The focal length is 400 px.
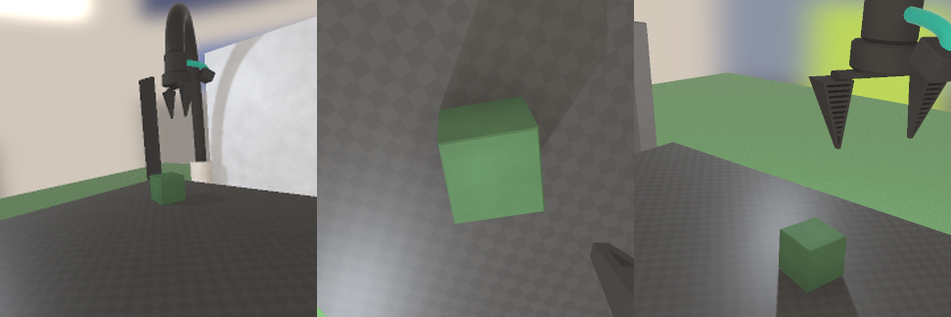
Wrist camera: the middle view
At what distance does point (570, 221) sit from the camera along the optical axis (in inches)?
13.65

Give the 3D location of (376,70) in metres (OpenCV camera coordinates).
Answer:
(-0.069, -0.062, 0.277)

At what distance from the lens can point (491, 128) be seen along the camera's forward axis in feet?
0.81

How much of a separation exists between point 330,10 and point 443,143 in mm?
118

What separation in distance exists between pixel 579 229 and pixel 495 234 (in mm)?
72

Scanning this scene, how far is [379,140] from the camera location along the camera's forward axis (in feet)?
0.99

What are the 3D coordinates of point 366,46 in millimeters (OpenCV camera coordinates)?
(-74, -76, 269)

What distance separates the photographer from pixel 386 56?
27.3 cm

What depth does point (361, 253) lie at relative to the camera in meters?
0.35

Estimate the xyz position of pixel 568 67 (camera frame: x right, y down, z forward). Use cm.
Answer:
(6.4, -6.3, 28.7)

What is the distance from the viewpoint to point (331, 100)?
284mm

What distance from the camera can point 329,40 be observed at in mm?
265

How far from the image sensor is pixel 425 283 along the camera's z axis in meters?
0.37

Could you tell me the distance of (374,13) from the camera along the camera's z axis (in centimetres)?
26.0
